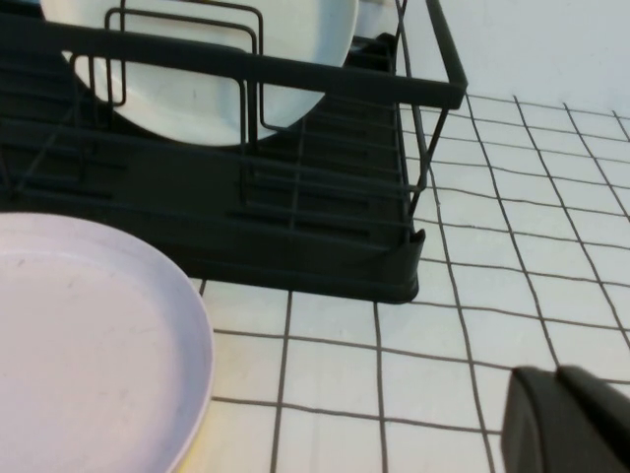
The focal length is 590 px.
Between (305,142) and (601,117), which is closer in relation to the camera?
(305,142)

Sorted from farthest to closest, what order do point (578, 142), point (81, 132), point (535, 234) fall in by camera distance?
point (578, 142) > point (535, 234) > point (81, 132)

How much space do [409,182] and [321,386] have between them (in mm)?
190

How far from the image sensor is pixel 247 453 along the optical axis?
0.915ft

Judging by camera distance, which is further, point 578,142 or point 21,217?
point 578,142

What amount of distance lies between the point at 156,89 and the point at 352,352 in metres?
0.219

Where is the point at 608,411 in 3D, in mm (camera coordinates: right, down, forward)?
(47, 26, 94)

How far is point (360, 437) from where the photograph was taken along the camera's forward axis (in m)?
0.294

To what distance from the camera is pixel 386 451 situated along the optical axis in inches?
11.43

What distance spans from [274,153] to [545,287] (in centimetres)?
20.8

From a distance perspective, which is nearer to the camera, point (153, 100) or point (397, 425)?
point (397, 425)

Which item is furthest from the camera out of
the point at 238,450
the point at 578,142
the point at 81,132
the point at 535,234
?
the point at 578,142

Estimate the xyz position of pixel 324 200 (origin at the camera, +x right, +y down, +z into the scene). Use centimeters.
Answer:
(1.2, -2.9, 40.1)

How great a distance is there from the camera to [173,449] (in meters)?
0.260

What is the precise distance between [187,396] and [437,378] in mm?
136

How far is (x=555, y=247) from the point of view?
43.2 cm

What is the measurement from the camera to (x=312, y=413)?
0.300 meters

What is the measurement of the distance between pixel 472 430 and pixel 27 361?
0.224 m

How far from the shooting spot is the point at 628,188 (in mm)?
507

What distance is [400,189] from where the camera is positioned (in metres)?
0.363

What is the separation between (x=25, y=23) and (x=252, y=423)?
0.711 feet

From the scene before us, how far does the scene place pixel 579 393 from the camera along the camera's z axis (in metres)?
0.099

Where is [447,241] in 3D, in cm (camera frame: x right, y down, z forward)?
(9.8, -0.1, 41.7)
